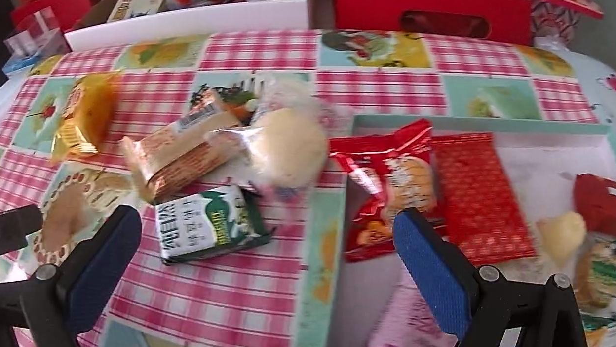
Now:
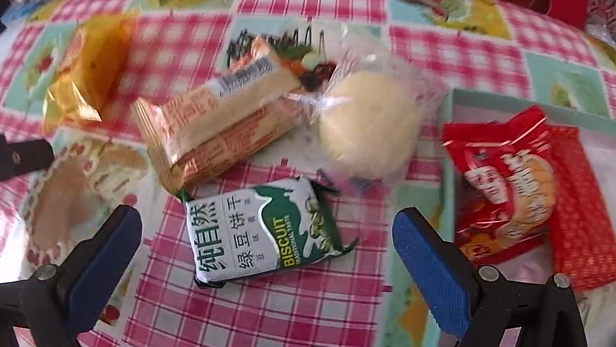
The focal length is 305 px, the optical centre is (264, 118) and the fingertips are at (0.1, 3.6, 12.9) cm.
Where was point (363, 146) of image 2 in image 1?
[274, 161]
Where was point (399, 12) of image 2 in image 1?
[327, 58]
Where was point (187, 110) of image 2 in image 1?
[156, 143]
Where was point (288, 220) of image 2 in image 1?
[222, 213]
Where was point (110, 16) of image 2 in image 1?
[101, 73]
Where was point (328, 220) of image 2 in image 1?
[254, 215]
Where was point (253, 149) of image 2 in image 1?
[204, 170]
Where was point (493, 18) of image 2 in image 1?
[416, 50]
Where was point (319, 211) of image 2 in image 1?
[244, 207]
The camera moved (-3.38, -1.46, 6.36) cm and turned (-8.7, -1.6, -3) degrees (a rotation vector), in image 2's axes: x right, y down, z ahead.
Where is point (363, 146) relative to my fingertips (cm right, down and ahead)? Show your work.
Match in image 1: (274, 161)
Lens distortion: small
Without the rotation = (274, 161) rotated by (8.7, 1.6, 3) degrees = (281, 115)
Disparity in x = 281 - 363 = -82 px
Pixels from centre = 281 - 264 = 17 px
Depth = (focal length * move right - pixels from centre * move ahead) / disparity = (305 * (-3.38) - 17 * 6.36) / (-82) = (-1030.9 - 108.12) / (-82) = -1139.02 / (-82) = 13.9 cm
Right of the camera ~ 4.7 cm
Down from the camera ~ 1.3 cm
From the fingertips = (right, down, depth) - fingertips = (4.7, 1.3, 13.9) - (0.1, 3.6, 12.9) = (4.6, -2.3, 1.0) cm
Would closing now pinch that exact spot? no
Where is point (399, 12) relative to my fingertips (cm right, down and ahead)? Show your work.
Match in image 1: (327, 58)
Lens distortion: too large to triangulate
Estimated depth ~ 21.9 cm
Right of the camera ~ 11.0 cm
Down from the camera ~ -8.6 cm
From the fingertips = (right, down, depth) - fingertips = (11.0, -8.6, 21.9) - (0.1, 3.6, 12.9) = (10.9, -12.2, 9.0) cm
Would closing now pinch that exact spot? no
